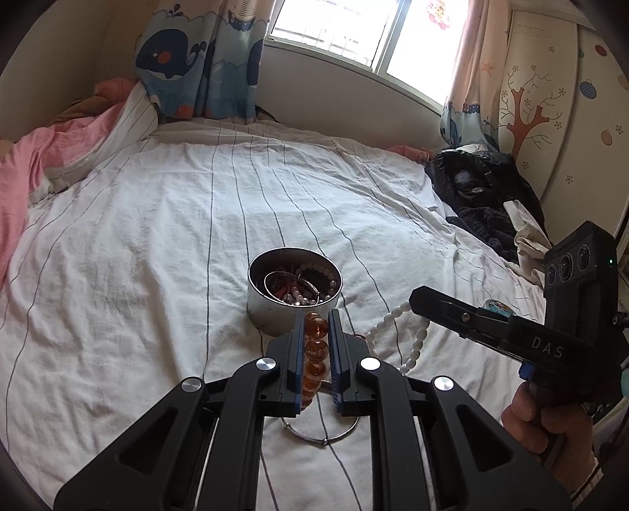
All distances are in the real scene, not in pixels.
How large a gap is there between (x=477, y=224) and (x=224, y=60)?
1060mm

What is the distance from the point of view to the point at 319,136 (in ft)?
3.008

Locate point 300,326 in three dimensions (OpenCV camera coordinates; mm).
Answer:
(-5, 31, 103)

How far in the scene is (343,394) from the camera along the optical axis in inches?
2.60

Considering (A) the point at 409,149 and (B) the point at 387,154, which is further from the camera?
(A) the point at 409,149

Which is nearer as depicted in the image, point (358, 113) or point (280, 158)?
point (280, 158)

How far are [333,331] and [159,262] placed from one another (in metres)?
0.218

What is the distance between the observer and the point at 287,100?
913 mm

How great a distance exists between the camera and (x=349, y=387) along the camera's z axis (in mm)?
70

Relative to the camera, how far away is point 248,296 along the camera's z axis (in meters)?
0.231

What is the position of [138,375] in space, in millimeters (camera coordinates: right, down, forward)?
(-137, 94, 137)

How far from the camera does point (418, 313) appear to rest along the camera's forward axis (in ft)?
0.467

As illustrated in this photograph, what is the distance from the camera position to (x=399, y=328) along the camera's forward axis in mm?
266

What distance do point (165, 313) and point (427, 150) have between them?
135.0 cm

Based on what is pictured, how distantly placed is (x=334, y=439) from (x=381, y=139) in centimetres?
128.5

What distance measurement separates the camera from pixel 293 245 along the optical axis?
1.168 feet

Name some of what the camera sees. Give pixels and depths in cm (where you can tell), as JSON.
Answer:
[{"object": "striped white bed sheet", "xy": [157, 236], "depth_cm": 25.9}, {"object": "round metal tin", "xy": [293, 311]}, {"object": "thin silver bangle", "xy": [320, 436]}, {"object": "amber bead bracelet", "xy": [315, 350]}]

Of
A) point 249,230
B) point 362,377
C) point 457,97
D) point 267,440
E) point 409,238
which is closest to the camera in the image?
point 362,377
